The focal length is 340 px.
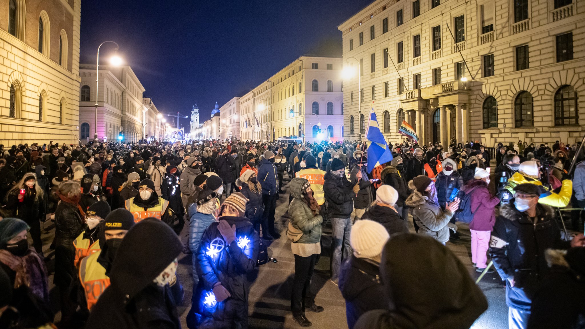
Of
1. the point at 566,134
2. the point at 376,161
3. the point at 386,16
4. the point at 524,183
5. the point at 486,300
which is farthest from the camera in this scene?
the point at 386,16

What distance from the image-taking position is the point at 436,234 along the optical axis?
5152 millimetres

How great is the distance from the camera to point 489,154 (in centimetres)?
2492

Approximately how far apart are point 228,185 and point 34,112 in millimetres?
19705

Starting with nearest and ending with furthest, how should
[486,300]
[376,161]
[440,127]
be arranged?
[486,300] → [376,161] → [440,127]

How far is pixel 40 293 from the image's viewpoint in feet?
9.55

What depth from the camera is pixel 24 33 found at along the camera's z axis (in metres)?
21.5

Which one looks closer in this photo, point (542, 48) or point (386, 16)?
point (542, 48)

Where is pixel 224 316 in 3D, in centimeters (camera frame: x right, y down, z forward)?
(-67, 151, 334)

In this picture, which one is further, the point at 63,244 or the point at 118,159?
the point at 118,159

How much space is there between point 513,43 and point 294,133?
51278mm

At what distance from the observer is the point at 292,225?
183 inches

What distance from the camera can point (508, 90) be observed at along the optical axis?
25.2 meters

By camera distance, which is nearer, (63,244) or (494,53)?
(63,244)

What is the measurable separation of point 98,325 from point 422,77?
36.2m

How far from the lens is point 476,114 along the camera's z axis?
27.7 m

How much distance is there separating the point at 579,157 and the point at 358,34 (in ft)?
124

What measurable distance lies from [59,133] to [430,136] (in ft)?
109

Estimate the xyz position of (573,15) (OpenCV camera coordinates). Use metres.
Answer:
(17.41, -9.23, 20.84)

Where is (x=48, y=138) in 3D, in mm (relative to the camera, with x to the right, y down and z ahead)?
(-18185, -1920, 25094)

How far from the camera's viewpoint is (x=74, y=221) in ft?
15.4

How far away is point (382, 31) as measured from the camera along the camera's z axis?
1575 inches

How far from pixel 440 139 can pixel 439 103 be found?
3946mm
